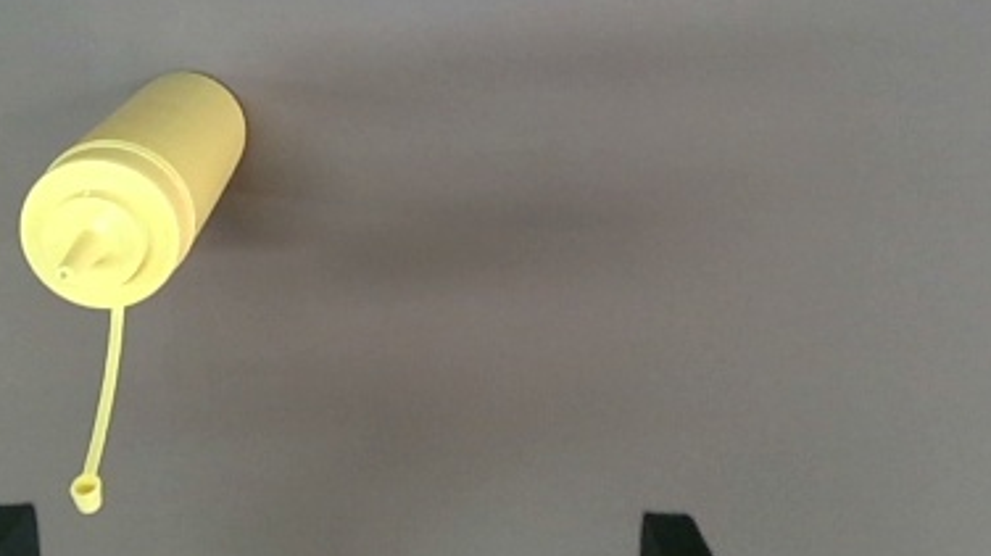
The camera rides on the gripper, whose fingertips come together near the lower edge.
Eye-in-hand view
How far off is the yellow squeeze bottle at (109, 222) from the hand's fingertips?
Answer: 0.243 m
